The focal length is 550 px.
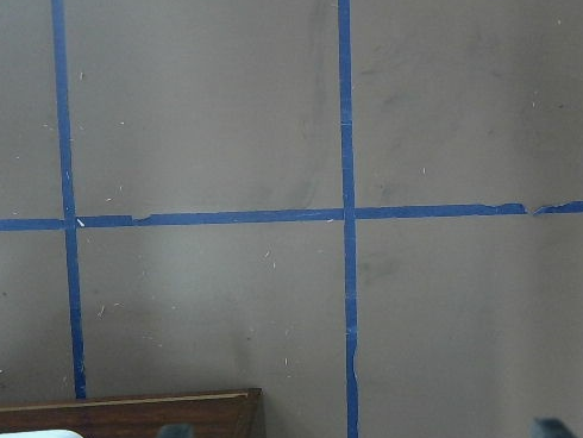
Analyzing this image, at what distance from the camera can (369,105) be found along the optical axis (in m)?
0.481

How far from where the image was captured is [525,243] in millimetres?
484

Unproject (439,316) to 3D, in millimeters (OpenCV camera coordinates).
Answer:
(134, 88, 491)

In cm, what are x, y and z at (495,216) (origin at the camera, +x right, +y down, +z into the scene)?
(18.1, -0.3, 48.3)

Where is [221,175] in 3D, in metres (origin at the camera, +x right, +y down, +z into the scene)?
(-0.061, -0.038, 0.490)

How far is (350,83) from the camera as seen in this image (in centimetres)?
48.0

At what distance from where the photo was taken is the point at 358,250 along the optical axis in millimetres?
490

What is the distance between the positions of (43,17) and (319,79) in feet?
0.792

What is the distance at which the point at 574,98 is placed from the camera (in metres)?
0.473

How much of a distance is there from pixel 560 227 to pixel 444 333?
0.459ft

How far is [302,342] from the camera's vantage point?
498mm

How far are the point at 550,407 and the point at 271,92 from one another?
14.99 inches

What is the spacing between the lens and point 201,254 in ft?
1.627

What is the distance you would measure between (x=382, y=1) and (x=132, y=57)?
0.219 meters

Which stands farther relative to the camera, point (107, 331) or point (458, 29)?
point (107, 331)

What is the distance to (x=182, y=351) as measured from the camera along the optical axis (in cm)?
50.3

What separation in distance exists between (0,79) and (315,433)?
420 millimetres

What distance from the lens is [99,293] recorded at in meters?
0.502

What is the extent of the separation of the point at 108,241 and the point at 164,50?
0.568 feet
